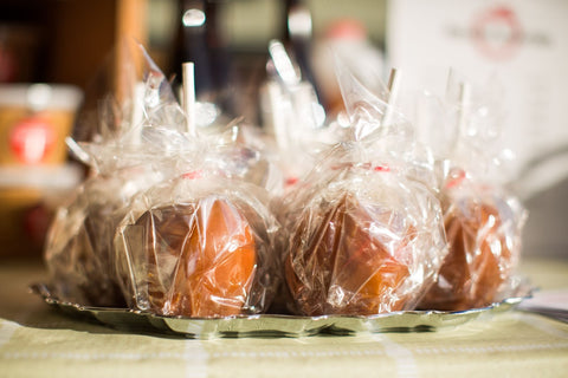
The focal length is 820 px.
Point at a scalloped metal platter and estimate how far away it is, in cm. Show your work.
Pixel: (276, 319)
Edges: (38, 294), (528, 294)
Apparent span = 528 - 38 = 490 px
Physical span ~ 30.1 cm
Distance from the camera = focal length * physical span / apparent span = 820 * 30.1 / 490 = 50.4 cm
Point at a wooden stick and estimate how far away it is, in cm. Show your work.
Pixel: (189, 96)
Edges: (187, 62), (191, 134)
Apparent span = sqrt((191 - 187)**2 + (134 - 62)**2) = 72 px
Physical span ~ 4.7 cm
Distance from the camera = focal length * physical span / apparent span = 820 * 4.7 / 72 = 53.5 cm
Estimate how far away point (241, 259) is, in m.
0.51
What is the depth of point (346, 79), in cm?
55.3
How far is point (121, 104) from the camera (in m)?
0.63
